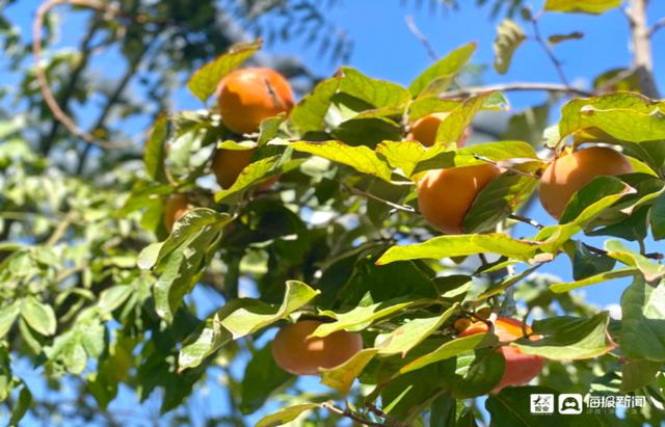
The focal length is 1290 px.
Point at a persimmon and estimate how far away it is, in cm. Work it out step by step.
Position in the image: (578, 175)
Opposite edges: (540, 196), (619, 153)
Apparent size = sqrt((619 - 540)^2 + (196 - 153)^2) = 90 px
True size ≈ 6.7 cm
Distance from the camera = focal length * true size / apparent size = 1290 * 6.7 / 90 = 96.0 cm
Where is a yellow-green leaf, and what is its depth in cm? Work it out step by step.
Position in the image: (219, 70)
Opposite edges: (191, 91), (260, 41)
Apparent size = sqrt((260 - 191)^2 + (91 - 41)^2) = 85 px
True size ≈ 7.9 cm
Distance from the camera = focal length * true size / apparent size = 1290 * 7.9 / 85 = 119.9 cm
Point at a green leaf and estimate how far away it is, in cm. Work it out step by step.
Position in the image: (461, 247)
Opposite edges: (376, 262), (536, 243)
Apparent size = sqrt((536 - 376)^2 + (262 - 243)^2) = 161 px
True size ≈ 10.8 cm
Distance from the camera = focal length * true size / apparent size = 1290 * 10.8 / 161 = 86.5 cm
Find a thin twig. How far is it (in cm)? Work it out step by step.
Position in the image: (515, 88)
Opposite edges: (440, 94), (592, 92)
Apparent size = sqrt((592 - 440)^2 + (94 - 92)^2) = 152 px
True size ≈ 16.7 cm
Distance from the camera = focal length * true size / apparent size = 1290 * 16.7 / 152 = 141.7 cm
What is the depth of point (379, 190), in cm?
109.7
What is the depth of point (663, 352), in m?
0.802
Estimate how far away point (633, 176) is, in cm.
94.6
